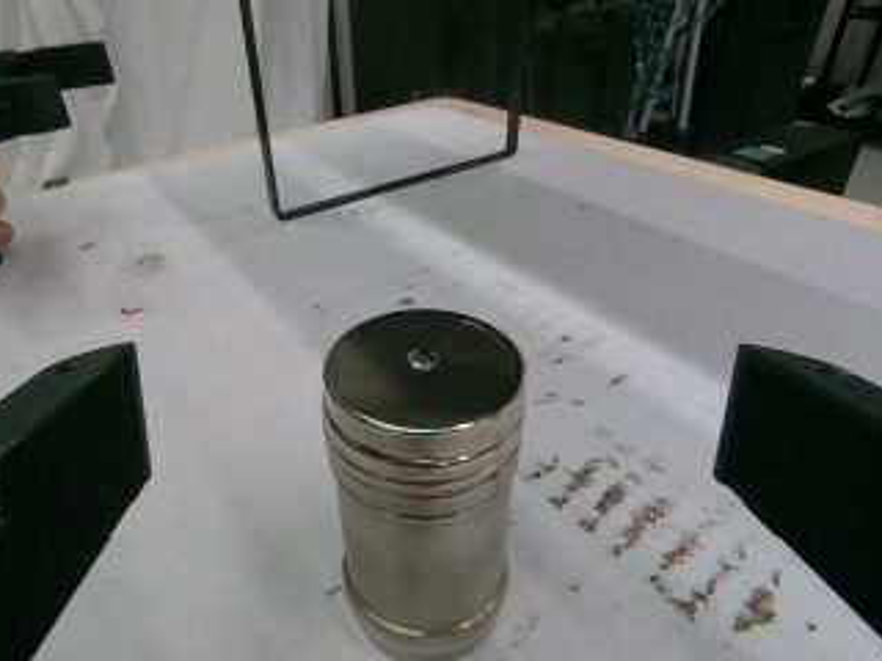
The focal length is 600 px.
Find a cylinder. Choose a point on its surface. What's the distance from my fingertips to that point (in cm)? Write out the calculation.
Where the fingertips would meet: pixel (421, 364), depth ≈ 11.2 cm
Cylinder: pixel (423, 477), depth ≈ 10.7 cm
Ahead = object depth − fingertip depth = 10.7 − 11.2 = -0.5 cm
Right of the fingertips ≈ 0.0 cm
Down from the fingertips ≈ 2.0 cm
Straight-line distance = √(ahead² + right² + down²) = √((-0.5)² + 0.0² + 2.0²) = 2.1 cm
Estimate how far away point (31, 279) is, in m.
0.333
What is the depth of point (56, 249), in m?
0.366
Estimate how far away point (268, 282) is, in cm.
31.4
